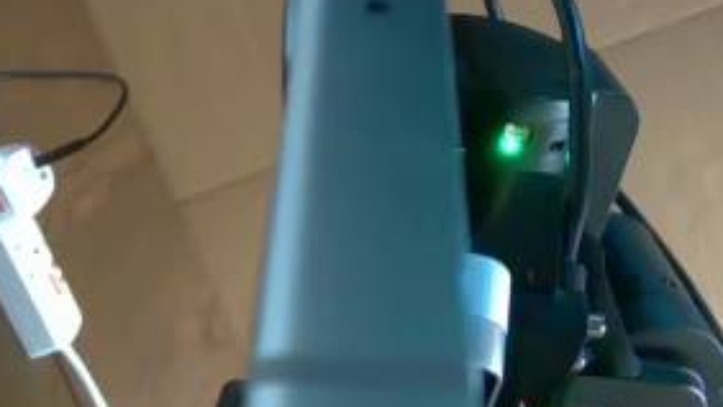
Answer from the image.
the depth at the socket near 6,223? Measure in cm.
59.0

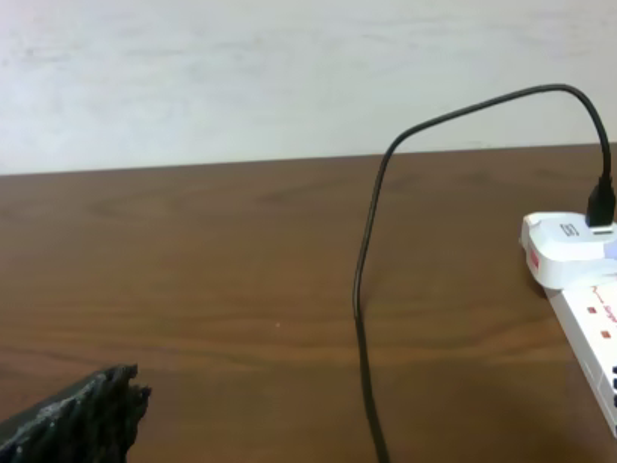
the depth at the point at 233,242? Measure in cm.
47.6

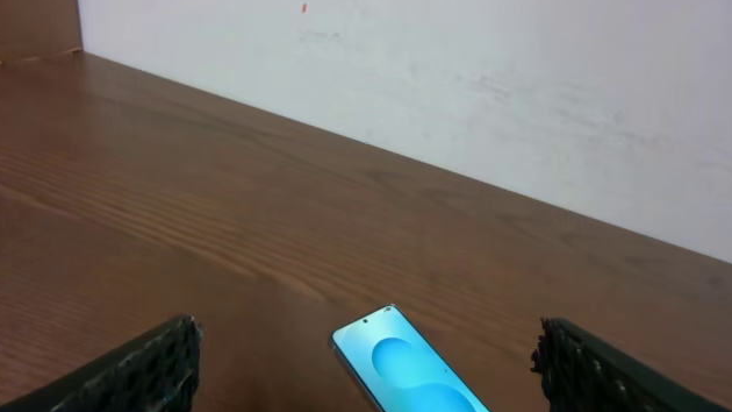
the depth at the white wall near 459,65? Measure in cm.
54.1

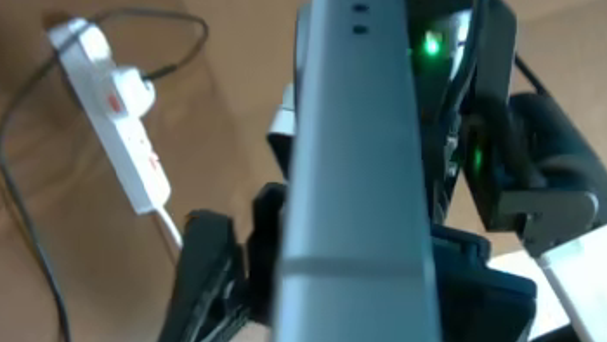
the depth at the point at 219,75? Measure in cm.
102.1

